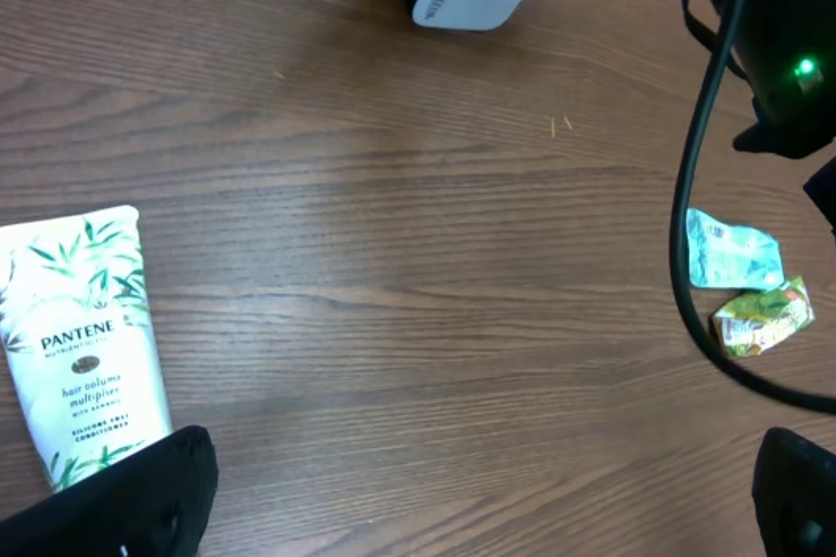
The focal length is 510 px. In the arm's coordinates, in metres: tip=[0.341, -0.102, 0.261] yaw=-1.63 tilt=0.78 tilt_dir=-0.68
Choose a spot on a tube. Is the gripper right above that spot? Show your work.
Tube: at (59, 265)
Where the gripper would land: (263, 379)
Gap right in the picture ≈ -0.108 m
Gap up in the picture ≈ 0.062 m
Picture right, in the arm's axes = (cos(yaw), sin(yaw)) = (cos(-1.63), sin(-1.63)) = (-0.059, -0.998)
Picture up, in the arm's axes = (-sin(yaw), cos(yaw)) = (0.998, -0.059)
Move = gap right × picture right + gap up × picture up = -0.108 × (-0.059, -0.998) + 0.062 × (0.998, -0.059) = (0.068, 0.104) m
Goal = tip + move = (0.341, -0.102) + (0.068, 0.104) = (0.409, 0.002) m
Length of the move = √(0.068² + 0.104²) = 0.124 m
Lined up (within 0.02 m)? 0.124 ≥ 0.02, so no
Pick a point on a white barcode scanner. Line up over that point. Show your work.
White barcode scanner: at (477, 13)
Where the gripper would land: (263, 379)
Gap right in the picture ≈ 0.135 m
Gap up in the picture ≈ 0.289 m
Picture right, in the arm's axes = (cos(yaw), sin(yaw)) = (cos(-1.63), sin(-1.63)) = (-0.059, -0.998)
Picture up, in the arm's axes = (-sin(yaw), cos(yaw)) = (0.998, -0.059)
Move = gap right × picture right + gap up × picture up = 0.135 × (-0.059, -0.998) + 0.289 × (0.998, -0.059) = (0.280, -0.152) m
Goal = tip + move = (0.341, -0.102) + (0.280, -0.152) = (0.621, -0.254) m
Length of the move = √(0.280² + (-0.152)²) = 0.319 m
Already lined up (within 0.02 m)? 0.319 ≥ 0.02, so no
